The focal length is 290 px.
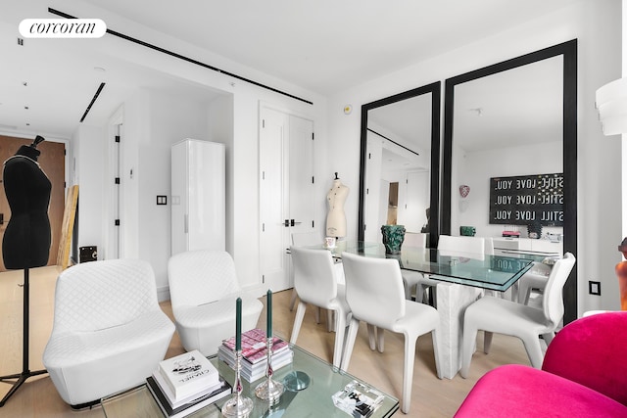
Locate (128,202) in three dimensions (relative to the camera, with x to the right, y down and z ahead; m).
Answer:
(-2.31, -0.09, 3.68)

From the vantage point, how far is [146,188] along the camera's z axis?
352 cm

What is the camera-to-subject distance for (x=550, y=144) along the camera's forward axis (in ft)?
8.51

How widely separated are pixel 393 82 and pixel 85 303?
3.81 metres

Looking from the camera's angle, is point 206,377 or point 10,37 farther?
point 10,37

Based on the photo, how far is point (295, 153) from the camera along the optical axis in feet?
13.8

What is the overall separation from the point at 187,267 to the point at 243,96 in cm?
232

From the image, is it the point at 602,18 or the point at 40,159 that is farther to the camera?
the point at 40,159

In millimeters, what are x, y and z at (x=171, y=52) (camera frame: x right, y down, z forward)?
(-1424, -1577, 2957)

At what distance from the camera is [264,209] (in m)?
3.84

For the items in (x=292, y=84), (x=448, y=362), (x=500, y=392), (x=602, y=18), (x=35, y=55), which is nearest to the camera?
(x=500, y=392)

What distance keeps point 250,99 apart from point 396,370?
10.8 feet

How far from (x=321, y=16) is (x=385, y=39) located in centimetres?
77

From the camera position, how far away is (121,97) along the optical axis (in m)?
3.84

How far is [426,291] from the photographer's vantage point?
3047 millimetres

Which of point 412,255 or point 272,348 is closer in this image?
point 272,348

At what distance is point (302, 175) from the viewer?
432 cm

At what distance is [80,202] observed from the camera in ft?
16.6

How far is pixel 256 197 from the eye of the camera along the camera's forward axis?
148 inches

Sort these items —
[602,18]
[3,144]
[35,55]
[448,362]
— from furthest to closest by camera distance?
[3,144] > [35,55] > [602,18] > [448,362]

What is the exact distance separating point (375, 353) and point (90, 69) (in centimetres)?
387

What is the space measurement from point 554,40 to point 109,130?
18.9 feet

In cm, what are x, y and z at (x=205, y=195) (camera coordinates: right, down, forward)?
(-123, -16, 335)
